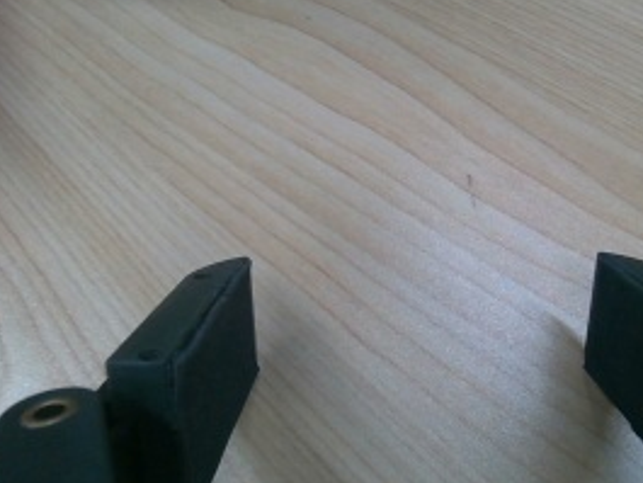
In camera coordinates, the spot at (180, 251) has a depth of 12.3cm.
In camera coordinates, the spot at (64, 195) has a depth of 13.5cm.
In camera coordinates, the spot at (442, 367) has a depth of 10.3cm.
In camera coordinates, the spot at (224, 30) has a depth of 16.3cm.
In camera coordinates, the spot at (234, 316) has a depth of 8.2cm.
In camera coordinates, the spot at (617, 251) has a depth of 11.2cm.
